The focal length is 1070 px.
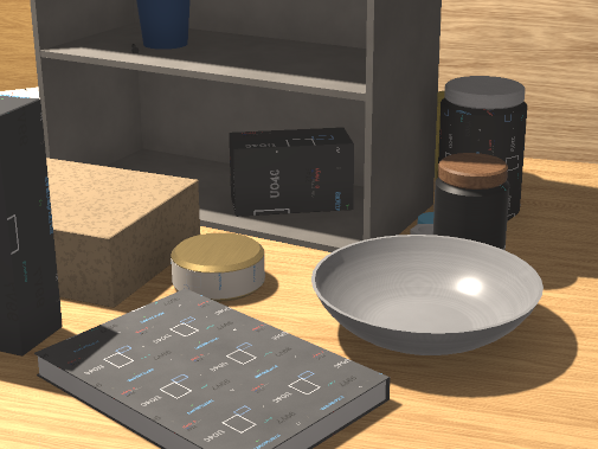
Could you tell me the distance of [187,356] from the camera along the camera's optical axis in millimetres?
825

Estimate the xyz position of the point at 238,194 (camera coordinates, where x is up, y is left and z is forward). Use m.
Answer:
(0.031, 0.063, 1.117)

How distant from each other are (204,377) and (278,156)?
0.366m

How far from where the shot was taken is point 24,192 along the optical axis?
0.837 meters

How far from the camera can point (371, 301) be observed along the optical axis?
36.88 inches

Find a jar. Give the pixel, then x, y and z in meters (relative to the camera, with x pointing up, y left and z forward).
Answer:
(471, 198), at (0.023, -0.155, 0.955)

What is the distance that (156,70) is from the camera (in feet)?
3.546

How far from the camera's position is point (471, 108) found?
3.524 feet

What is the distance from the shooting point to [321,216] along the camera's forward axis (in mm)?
1127

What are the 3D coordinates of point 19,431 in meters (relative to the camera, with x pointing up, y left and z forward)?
(-0.147, 0.198, 0.767)

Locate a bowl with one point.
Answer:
[426,292]

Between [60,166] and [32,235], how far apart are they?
253mm

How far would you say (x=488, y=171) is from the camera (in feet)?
3.140

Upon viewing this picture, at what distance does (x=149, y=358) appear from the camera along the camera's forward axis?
2.697 feet

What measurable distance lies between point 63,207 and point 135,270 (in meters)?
0.091
